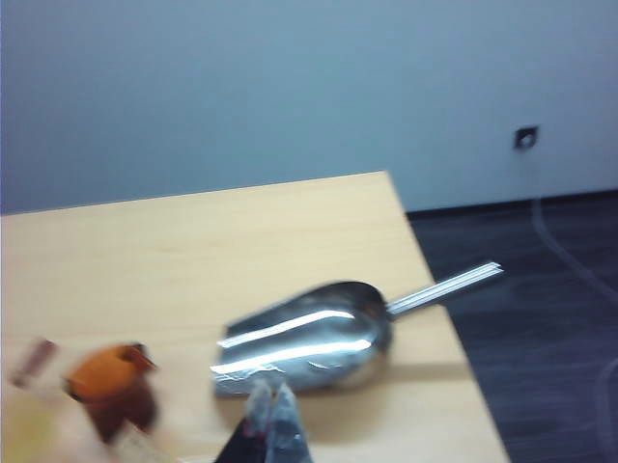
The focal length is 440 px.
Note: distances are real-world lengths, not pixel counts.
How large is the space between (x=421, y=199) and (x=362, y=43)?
739mm

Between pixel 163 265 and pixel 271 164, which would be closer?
pixel 163 265

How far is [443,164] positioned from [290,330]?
5.495ft

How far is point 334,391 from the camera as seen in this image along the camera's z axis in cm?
38.0

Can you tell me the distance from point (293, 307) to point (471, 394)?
17.6 centimetres

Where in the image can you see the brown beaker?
[111, 387]

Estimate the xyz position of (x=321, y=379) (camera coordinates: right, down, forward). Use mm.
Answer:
(5, 123, 362)

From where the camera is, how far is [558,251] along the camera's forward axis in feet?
5.94

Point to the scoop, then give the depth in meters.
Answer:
(307, 340), 0.415 meters

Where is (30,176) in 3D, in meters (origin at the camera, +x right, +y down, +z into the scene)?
(-1.171, -0.223, 1.818)

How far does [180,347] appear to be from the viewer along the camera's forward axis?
446 mm

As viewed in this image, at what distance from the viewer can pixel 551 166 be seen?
198.2cm

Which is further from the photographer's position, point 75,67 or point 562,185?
point 562,185

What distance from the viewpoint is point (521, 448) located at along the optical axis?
1127 millimetres

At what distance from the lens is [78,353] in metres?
0.45

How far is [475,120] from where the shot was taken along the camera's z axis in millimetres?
1845

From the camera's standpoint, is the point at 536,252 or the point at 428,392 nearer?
the point at 428,392

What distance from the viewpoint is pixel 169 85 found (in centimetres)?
164.9

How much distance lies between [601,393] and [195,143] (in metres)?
1.61
